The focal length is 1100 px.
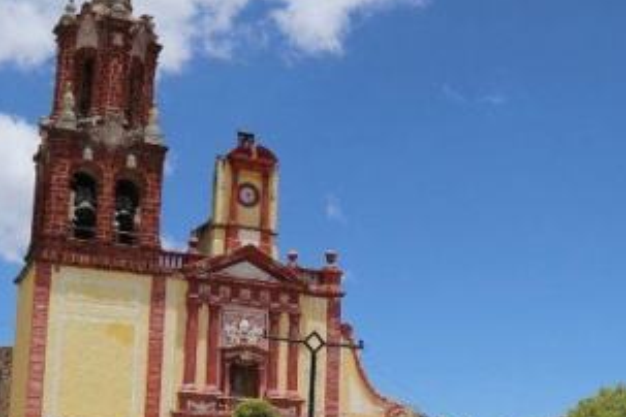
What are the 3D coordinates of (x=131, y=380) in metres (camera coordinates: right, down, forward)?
(-6.24, 5.98, 38.63)

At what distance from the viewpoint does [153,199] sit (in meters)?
41.1

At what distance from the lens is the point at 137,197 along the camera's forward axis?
41.2 m

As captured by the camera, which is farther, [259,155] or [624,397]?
[624,397]

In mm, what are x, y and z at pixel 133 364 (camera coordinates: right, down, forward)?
(-6196, 5438, 38858)

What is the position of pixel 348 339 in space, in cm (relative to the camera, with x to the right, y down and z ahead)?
(137, 515, 4314)

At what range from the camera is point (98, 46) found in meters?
43.1

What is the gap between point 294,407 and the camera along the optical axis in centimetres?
4026

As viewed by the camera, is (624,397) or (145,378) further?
(624,397)

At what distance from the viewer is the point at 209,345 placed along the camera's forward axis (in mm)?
40435

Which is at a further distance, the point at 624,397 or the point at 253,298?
the point at 624,397

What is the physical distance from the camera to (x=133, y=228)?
41.0 m

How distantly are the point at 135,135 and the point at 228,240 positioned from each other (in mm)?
5117

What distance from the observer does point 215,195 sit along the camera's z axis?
43.0 m

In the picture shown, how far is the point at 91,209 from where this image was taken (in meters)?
40.2

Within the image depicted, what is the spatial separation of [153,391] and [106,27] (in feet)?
45.9

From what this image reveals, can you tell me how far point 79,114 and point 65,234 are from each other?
227 inches

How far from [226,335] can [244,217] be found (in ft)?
16.0

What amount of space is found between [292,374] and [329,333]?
2.24 metres

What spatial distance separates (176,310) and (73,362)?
413 cm

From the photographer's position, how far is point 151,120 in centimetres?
4233
